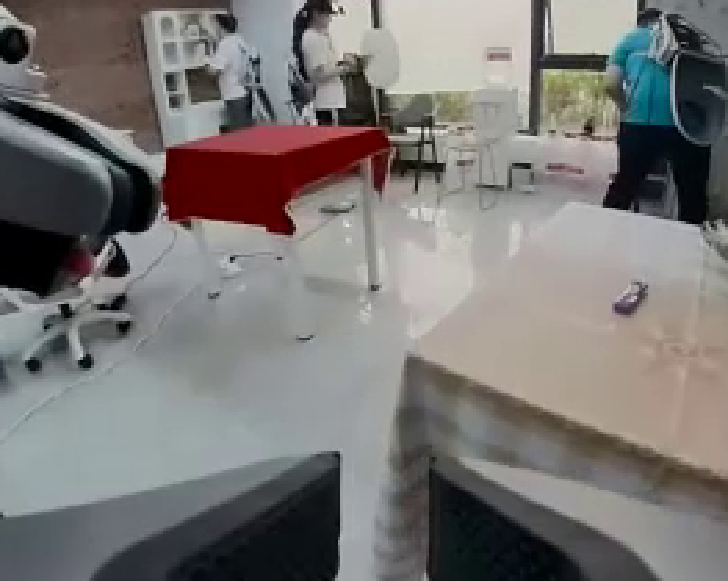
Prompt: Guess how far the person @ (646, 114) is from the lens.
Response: 1780 millimeters from the camera.

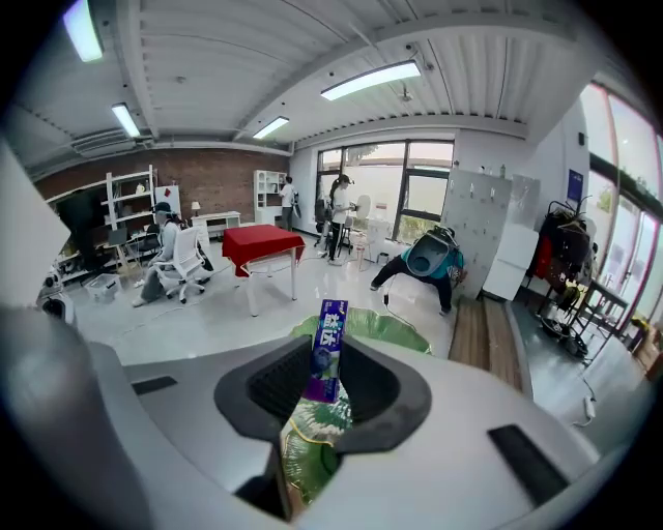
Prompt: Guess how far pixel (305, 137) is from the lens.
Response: 3798 millimeters from the camera.

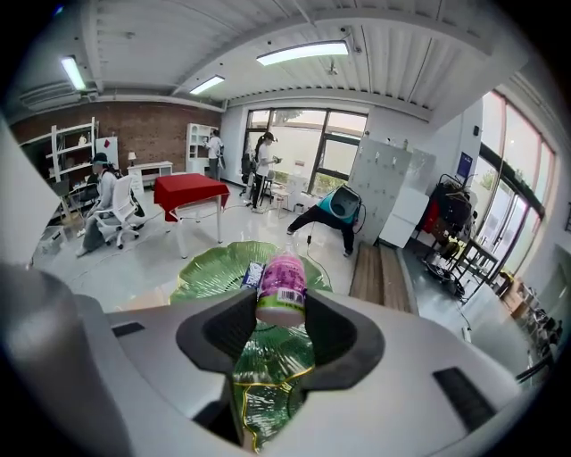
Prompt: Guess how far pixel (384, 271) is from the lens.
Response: 1473 millimeters from the camera.

